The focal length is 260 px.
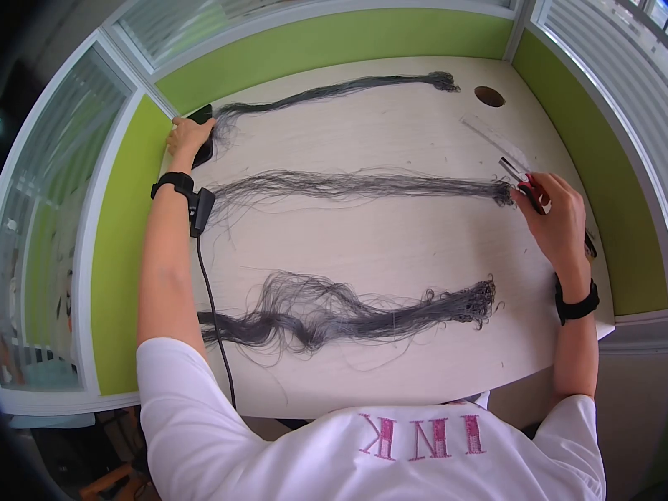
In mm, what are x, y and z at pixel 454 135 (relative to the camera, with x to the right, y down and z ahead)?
(185, -181, 339)

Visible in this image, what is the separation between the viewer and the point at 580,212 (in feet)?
0.57

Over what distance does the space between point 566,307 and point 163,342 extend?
414mm

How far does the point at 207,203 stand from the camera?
344mm

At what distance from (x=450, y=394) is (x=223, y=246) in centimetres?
37.1

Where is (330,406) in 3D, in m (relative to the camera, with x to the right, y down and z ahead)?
(-0.008, 0.197, 0.282)

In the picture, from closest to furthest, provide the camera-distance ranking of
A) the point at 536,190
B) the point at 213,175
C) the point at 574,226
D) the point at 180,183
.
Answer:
the point at 574,226
the point at 536,190
the point at 180,183
the point at 213,175

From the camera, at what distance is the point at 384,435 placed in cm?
20.6

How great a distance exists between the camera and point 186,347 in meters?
0.19

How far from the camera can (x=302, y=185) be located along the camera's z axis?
0.36 meters

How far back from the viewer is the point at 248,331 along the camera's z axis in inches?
12.61

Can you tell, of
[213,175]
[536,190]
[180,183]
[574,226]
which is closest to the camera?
[574,226]

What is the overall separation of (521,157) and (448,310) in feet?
0.91

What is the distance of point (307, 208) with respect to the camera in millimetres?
346

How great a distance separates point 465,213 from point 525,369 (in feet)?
0.76

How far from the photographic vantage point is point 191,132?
1.135 ft

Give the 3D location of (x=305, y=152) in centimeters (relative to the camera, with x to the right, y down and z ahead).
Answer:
(-4.6, -14.9, 36.9)

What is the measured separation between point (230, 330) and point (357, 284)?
0.19m

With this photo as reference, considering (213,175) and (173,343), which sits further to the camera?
(213,175)

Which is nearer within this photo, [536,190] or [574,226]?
[574,226]

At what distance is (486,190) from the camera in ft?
1.01

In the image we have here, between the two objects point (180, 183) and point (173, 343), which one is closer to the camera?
point (173, 343)

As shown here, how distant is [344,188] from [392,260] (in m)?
0.12
